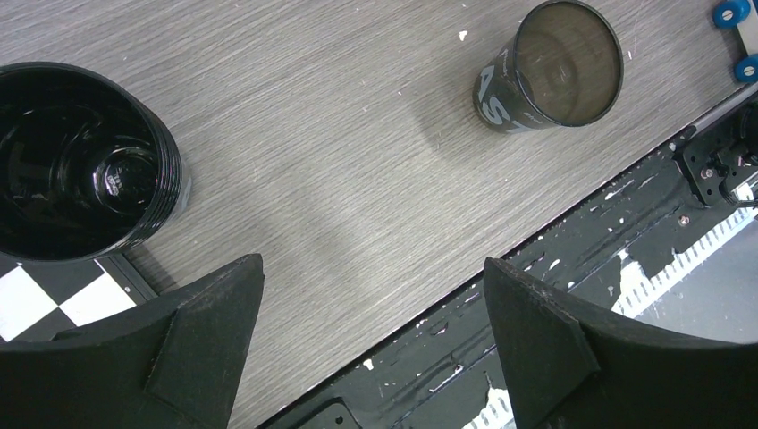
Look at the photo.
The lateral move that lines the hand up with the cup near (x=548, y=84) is 151 millimetres right.
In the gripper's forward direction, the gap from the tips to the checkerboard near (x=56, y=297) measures 40 millimetres.
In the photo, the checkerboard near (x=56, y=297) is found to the left of the gripper.
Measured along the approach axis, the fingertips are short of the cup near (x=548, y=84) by 222 millimetres.
